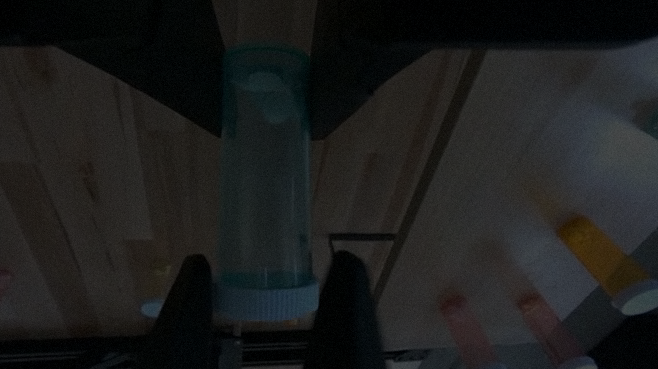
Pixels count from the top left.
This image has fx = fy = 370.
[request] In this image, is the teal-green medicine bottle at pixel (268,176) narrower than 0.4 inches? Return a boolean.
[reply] False
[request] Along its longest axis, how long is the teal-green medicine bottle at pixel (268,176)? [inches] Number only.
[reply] 2.6
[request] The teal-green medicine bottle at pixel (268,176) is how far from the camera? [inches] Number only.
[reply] 3.5
